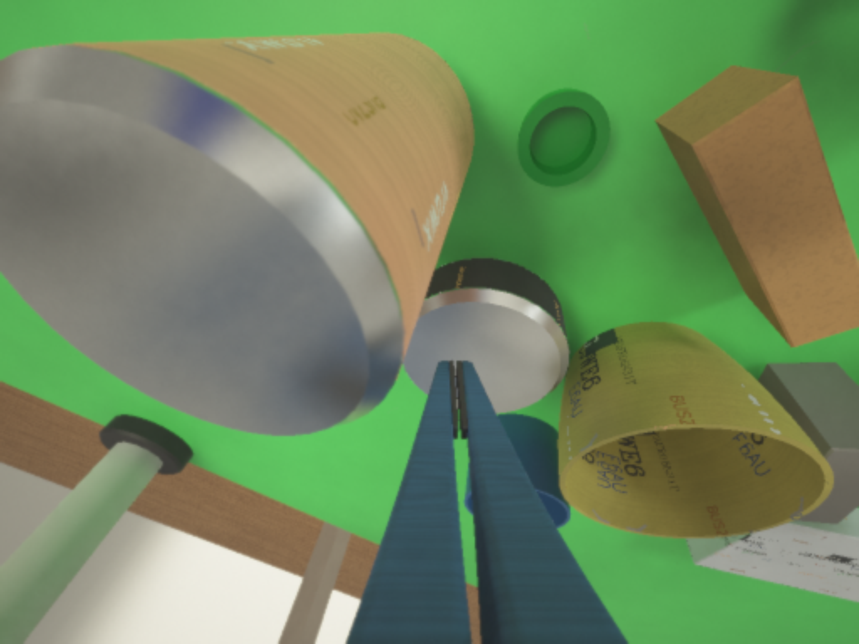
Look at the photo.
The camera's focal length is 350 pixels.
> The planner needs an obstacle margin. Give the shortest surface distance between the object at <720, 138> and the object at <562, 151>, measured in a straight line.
Approx. 1.7 cm
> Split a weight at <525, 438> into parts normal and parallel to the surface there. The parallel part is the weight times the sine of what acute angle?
Approx. 89°
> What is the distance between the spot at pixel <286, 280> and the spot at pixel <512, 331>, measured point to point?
Approx. 12.3 cm
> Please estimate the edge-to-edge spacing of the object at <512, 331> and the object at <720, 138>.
Approx. 6.5 cm
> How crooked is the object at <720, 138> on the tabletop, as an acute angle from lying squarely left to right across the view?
Approx. 46°
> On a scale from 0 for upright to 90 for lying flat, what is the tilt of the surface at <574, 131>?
Approx. 90°
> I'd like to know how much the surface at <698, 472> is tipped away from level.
Approx. 82°
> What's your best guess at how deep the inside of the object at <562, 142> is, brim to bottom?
Approx. 1.0 cm
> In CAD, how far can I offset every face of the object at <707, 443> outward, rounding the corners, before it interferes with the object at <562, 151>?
Approx. 8.2 cm
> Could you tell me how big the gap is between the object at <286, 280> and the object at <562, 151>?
Approx. 1.6 cm
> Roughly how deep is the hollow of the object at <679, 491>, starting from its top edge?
Approx. 6.5 cm
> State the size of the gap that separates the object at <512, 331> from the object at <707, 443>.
Approx. 0.7 cm
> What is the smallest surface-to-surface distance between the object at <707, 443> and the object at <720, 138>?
Approx. 1.8 cm
